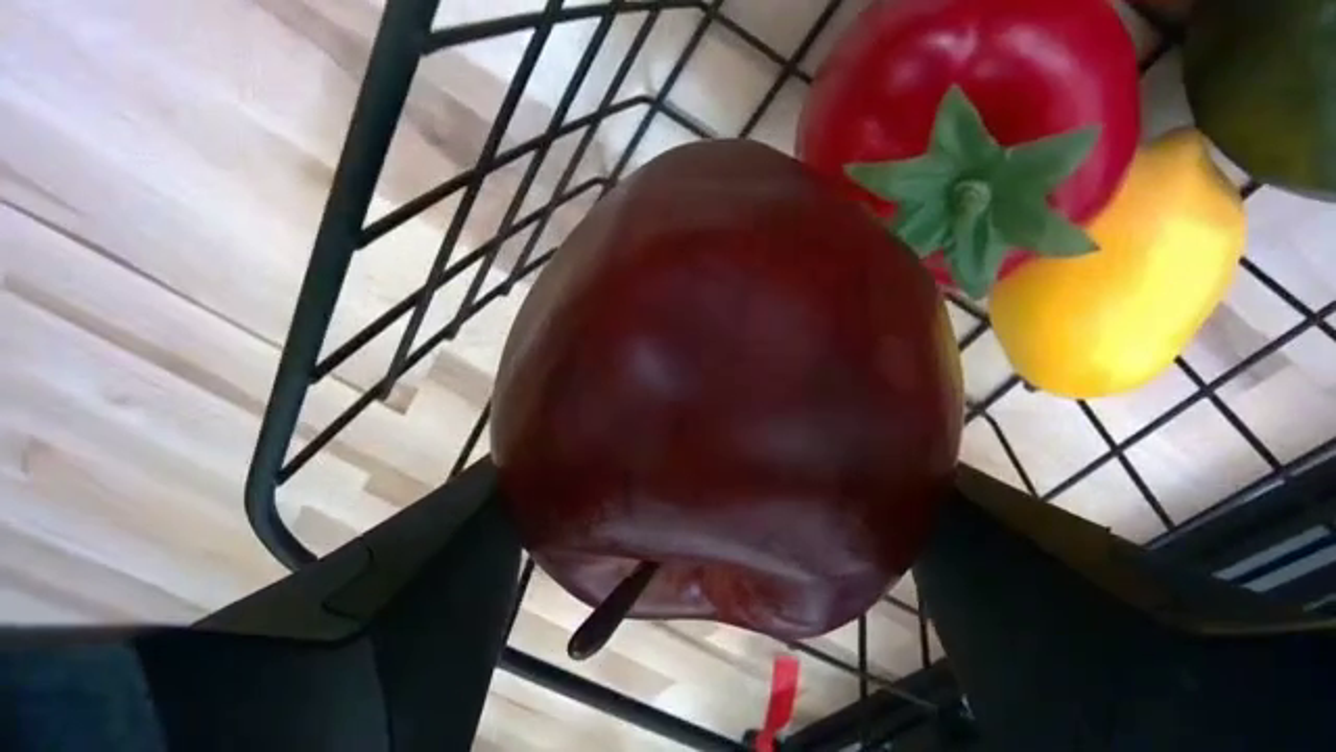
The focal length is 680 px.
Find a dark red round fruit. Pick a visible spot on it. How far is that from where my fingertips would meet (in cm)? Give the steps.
Where the fingertips would meet: pixel (728, 487), depth ≈ 10.9 cm
Dark red round fruit: pixel (721, 387), depth ≈ 7.5 cm
Ahead = object depth − fingertip depth = 7.5 − 10.9 = -3.4 cm
Right of the fingertips ≈ -0.4 cm
Down from the fingertips ≈ -1.7 cm
Total distance = √(ahead² + right² + down²) = √((-3.4)² + (-0.4)² + (-1.7)²) = 3.8 cm
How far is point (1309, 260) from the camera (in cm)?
19.6
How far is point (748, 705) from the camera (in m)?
0.378
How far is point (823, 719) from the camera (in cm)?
37.3
